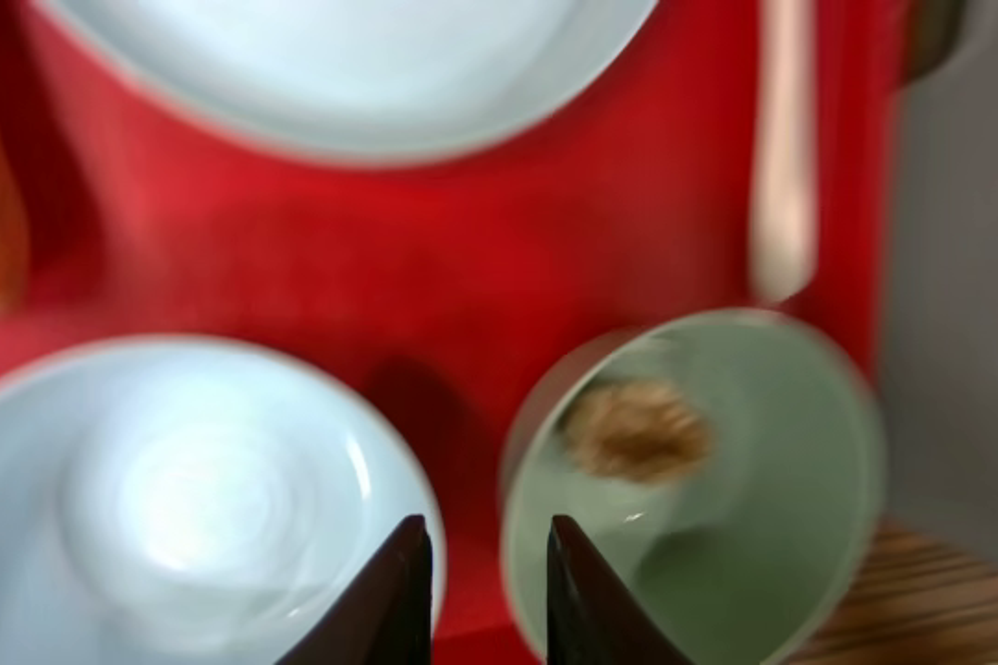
Input: Tell me how the hand must move, in its own frame, to be at the pale green bowl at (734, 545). Reply in plain English.
Output: 9 cm right, 9 cm down and 9 cm forward, relative to the hand.
